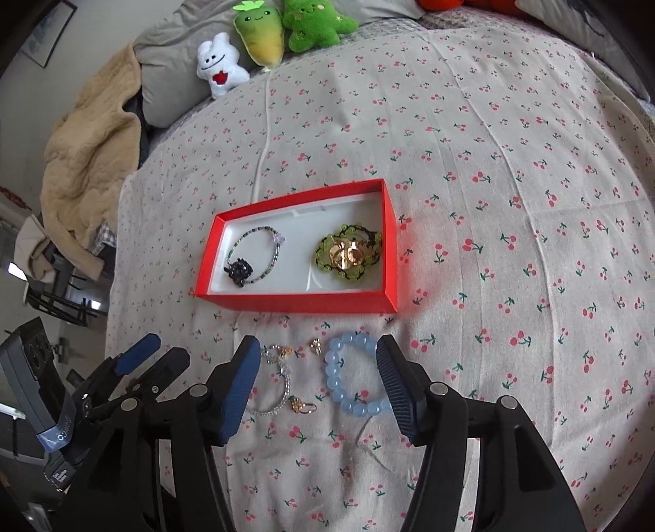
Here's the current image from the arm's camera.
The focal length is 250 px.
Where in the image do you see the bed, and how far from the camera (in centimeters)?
(x=491, y=163), 18.8cm
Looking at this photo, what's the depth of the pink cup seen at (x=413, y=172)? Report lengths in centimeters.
There isn't a pink cup in this view.
